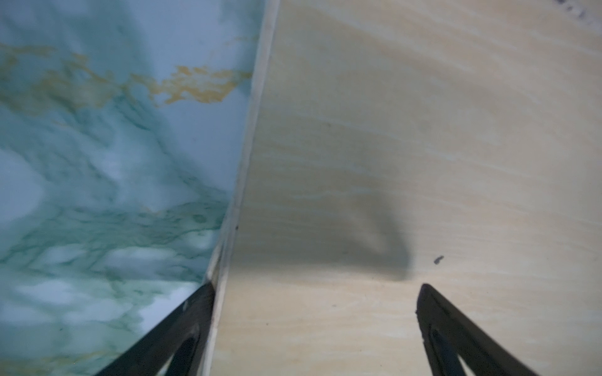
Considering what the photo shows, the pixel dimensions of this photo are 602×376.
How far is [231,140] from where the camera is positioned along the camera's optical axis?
77 mm

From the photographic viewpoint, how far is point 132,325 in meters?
0.104

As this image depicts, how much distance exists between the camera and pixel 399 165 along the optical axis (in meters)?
0.085

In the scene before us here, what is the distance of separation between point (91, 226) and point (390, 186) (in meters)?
0.119

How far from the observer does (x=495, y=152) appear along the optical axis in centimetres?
9.1

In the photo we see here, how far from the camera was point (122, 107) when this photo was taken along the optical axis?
68mm

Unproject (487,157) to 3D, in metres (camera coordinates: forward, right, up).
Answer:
(0.091, 0.076, 0.008)

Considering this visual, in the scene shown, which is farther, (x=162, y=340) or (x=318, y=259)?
(x=318, y=259)

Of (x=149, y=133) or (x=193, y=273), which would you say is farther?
(x=193, y=273)

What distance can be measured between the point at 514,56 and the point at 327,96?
0.071m

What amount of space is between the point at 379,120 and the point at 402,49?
0.073ft

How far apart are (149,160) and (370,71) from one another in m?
0.083

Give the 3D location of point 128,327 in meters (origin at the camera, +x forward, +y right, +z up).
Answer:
(0.104, -0.091, -0.070)

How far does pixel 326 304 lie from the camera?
0.107 meters

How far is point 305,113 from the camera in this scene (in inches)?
2.84

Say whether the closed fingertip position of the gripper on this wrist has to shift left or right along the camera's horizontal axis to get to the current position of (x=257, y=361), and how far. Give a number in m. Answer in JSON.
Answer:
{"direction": "left", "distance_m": 0.029}

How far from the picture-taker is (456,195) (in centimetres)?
9.5

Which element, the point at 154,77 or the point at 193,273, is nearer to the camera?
the point at 154,77

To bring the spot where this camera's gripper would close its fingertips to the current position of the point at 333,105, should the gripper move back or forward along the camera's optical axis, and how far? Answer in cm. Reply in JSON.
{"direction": "back", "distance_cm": 2.2}

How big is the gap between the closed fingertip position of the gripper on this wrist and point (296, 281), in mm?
9

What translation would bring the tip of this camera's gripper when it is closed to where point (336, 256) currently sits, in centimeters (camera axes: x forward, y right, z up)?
(0.2, 1.2, 1.6)

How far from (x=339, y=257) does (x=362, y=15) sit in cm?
8.8

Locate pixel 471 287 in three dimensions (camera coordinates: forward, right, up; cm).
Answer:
(12.0, 9.1, -5.9)

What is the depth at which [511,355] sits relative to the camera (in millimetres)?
61

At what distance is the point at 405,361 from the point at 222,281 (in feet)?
0.428
